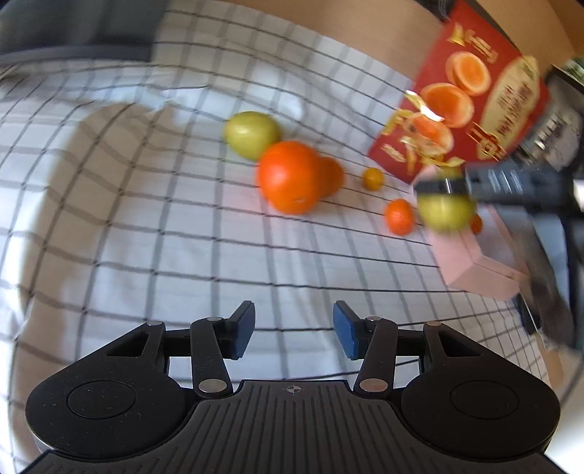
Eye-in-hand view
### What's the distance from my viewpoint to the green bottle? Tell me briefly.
I can't find the green bottle in this picture.

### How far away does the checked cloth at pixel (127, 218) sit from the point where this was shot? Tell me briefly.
It's roughly 20.2cm from the lens.

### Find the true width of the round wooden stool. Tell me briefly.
This image doesn't seem to have a round wooden stool in it.

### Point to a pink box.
(471, 263)

